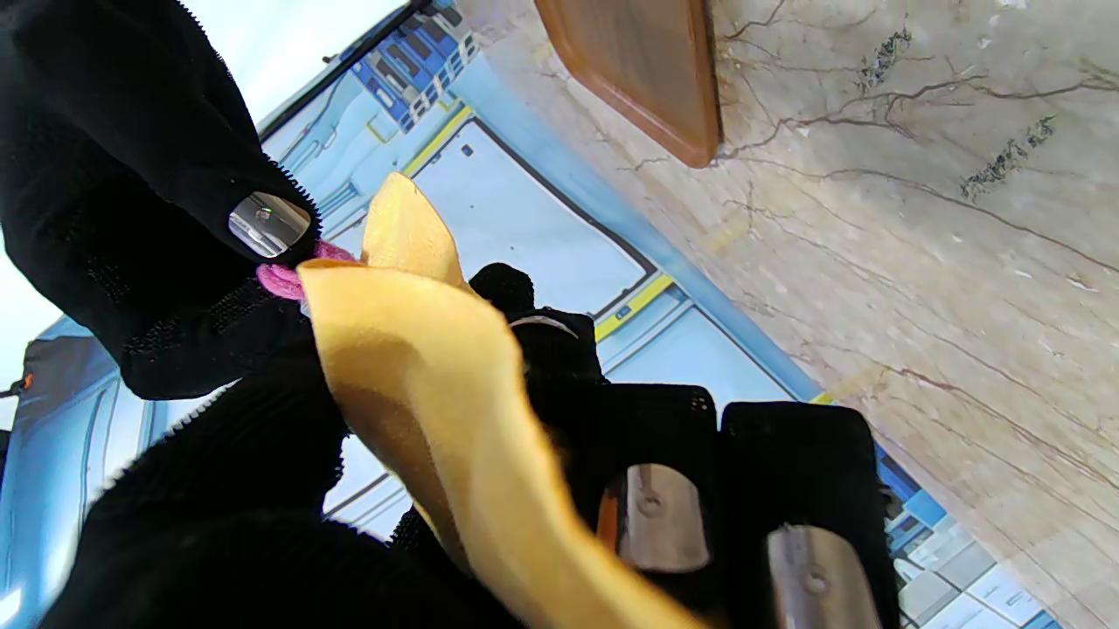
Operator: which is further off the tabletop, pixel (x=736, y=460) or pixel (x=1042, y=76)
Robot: pixel (x=736, y=460)
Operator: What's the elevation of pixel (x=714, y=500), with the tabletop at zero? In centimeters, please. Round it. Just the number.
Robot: 15
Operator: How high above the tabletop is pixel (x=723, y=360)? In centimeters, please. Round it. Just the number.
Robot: 5
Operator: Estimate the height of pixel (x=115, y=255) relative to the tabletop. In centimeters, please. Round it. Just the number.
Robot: 24
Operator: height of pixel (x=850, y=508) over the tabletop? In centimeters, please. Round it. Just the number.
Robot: 13
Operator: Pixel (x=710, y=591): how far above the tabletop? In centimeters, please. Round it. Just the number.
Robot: 15
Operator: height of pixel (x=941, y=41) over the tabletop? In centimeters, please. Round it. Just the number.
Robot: 0
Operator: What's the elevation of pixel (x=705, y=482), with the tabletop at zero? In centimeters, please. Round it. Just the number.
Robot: 15
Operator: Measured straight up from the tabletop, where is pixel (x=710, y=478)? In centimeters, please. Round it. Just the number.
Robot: 14
